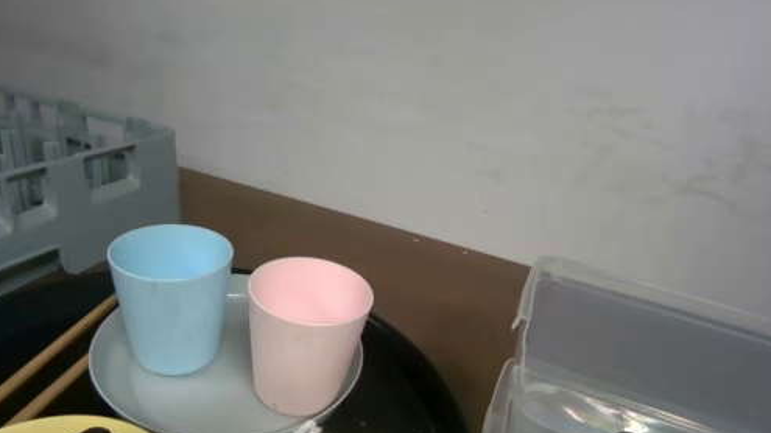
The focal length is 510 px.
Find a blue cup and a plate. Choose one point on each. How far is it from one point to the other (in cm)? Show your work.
Blue cup: at (170, 257), depth: about 35.3 cm
Plate: at (198, 407), depth: about 32.9 cm
Difference in the image plane: about 10.2 cm
Depth difference = 35.3 - 32.9 = 2.4 cm
Total distance = sqrt(difference in the image plane^2 + depth difference^2) = sqrt(10.2^2 + 2.4^2) = 10.5 cm
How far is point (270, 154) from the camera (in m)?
0.678
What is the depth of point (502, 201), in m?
0.593
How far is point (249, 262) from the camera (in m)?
0.520
